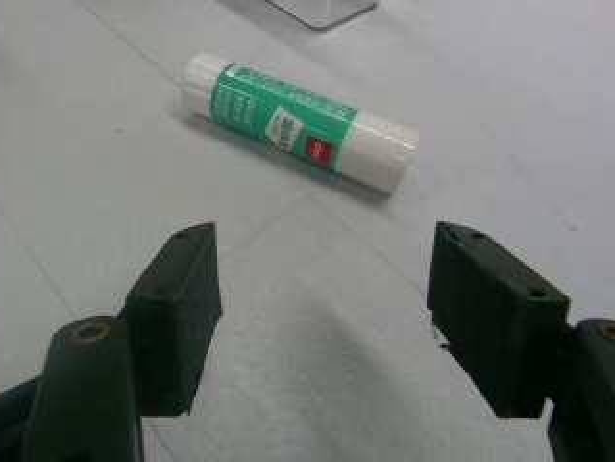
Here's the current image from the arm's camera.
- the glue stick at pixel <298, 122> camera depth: 16 centimetres
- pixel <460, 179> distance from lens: 18 centimetres
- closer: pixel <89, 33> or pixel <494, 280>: Pixel <494, 280>
